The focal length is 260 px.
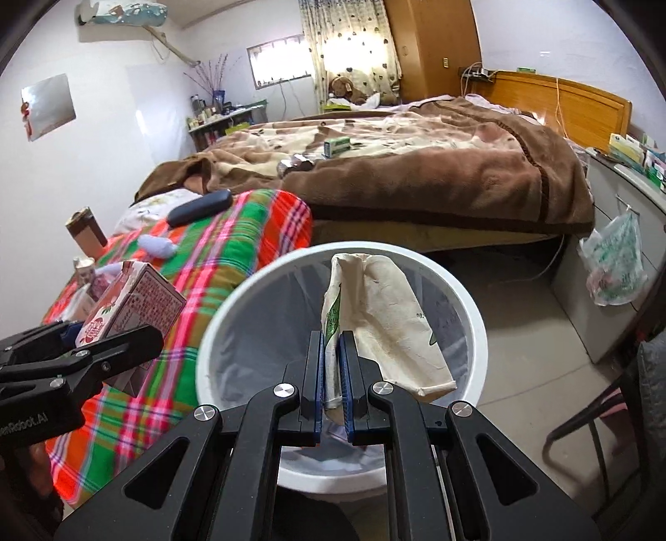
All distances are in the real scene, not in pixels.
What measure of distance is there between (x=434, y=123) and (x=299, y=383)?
4.272 ft

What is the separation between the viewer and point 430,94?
1.452 m

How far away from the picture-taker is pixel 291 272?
28.0 cm

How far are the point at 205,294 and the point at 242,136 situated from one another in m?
1.445

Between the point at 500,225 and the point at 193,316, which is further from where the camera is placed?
the point at 500,225

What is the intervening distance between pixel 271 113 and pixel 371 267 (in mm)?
2800

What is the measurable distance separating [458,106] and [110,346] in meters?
1.733

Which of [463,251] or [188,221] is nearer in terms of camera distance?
[188,221]

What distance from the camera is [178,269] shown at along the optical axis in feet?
1.022

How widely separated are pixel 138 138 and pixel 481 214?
84.87 inches

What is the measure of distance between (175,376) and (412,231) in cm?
59.1

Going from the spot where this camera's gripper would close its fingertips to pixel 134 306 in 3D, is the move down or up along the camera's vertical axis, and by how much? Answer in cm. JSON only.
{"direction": "up", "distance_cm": 2.1}

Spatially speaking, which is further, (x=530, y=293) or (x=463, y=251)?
(x=463, y=251)

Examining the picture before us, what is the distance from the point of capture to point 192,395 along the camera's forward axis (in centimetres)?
17.6

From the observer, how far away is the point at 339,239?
0.650 metres

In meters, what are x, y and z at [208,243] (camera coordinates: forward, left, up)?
(0.345, 0.172, 0.048)

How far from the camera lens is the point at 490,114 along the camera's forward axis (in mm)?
857

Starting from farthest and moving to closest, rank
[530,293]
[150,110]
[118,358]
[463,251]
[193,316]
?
1. [150,110]
2. [463,251]
3. [530,293]
4. [193,316]
5. [118,358]

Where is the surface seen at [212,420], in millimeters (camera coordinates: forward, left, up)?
(60, 33, -42)

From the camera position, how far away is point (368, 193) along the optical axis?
0.576 metres

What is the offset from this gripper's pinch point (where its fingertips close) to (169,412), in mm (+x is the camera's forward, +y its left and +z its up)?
(30, 129, -75)

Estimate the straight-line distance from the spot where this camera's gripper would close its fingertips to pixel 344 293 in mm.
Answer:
29

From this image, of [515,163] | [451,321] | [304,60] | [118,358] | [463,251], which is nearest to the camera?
[118,358]

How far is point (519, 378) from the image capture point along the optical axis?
1.760 feet

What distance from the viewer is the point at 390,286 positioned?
13.2 centimetres

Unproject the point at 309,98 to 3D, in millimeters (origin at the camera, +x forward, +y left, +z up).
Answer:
(2163, 169, 1823)

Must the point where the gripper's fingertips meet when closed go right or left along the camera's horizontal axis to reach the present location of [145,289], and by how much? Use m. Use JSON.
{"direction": "left", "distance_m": 0.093}
